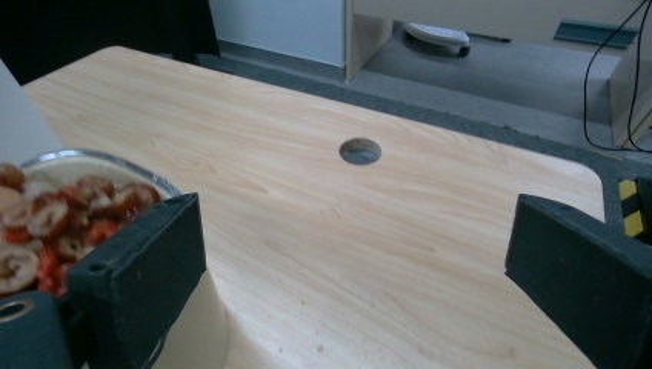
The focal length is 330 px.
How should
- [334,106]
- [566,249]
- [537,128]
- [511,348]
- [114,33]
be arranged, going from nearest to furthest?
[566,249] < [511,348] < [334,106] < [537,128] < [114,33]

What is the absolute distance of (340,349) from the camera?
244 mm

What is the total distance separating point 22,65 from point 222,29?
2.998 ft

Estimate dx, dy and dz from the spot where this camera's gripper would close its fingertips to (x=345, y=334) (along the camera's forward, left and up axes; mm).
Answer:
(139, -7, -104)

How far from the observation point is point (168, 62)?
57.0 centimetres

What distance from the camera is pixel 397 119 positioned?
43.7 cm

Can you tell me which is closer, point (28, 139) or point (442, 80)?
point (28, 139)

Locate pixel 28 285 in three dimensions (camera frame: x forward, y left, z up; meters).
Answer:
(0.147, 0.131, -0.044)

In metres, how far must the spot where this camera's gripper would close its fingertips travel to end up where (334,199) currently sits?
0.233

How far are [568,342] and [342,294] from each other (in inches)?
6.69

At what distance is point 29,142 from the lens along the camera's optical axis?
32.5 centimetres

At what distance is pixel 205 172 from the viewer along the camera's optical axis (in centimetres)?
37.8

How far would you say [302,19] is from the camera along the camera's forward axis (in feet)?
5.129

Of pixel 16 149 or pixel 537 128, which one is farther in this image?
pixel 537 128

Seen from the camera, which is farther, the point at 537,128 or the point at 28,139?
the point at 537,128

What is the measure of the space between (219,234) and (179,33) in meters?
1.531

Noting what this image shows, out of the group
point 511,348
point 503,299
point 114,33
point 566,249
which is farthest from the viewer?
point 114,33

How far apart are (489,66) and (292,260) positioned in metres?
1.835

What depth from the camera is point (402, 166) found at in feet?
1.232

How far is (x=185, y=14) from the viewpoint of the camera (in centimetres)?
151.0

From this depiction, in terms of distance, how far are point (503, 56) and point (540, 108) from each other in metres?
0.495

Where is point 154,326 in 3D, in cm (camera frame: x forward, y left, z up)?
(6.8, 3.5, -2.9)

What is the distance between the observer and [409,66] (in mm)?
1769

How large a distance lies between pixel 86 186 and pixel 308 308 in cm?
17.5

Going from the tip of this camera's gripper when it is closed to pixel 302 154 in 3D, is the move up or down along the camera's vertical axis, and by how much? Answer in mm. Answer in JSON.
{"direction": "up", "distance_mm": 45}

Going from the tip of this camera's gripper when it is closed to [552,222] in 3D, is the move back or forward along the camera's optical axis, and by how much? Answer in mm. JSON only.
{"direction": "back", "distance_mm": 36}

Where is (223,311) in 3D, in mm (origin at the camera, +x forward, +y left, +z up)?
(248, 75, -94)
